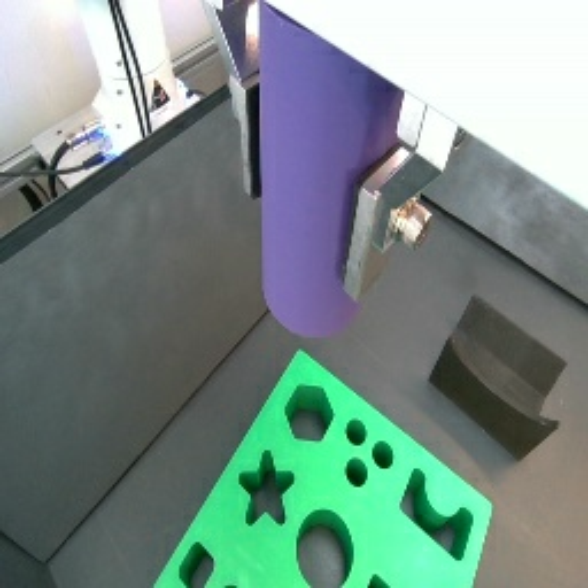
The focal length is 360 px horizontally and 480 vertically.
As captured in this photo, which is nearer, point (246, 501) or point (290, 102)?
point (290, 102)

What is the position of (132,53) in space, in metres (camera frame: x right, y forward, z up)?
(-0.214, 0.491, 0.251)

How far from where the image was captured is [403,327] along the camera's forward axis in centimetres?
49.9

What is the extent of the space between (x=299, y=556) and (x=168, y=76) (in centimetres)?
54.9

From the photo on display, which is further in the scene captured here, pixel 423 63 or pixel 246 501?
pixel 246 501

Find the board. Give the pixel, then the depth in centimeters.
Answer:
(347, 494), 35.0 centimeters

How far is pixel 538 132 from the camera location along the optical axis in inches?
2.44

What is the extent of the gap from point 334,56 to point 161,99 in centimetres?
54.6

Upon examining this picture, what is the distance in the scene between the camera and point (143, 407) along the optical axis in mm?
419

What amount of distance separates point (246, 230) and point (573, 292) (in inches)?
18.40

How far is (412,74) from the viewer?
7.2 cm

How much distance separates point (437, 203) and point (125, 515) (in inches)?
22.08

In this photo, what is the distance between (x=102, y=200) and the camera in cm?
39.0

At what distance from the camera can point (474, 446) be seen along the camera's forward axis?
1.379 ft

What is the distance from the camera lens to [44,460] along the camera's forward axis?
14.32 inches

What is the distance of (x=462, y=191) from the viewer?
579 millimetres

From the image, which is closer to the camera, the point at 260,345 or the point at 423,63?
the point at 423,63

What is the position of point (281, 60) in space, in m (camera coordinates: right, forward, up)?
(-0.002, 0.104, 0.052)
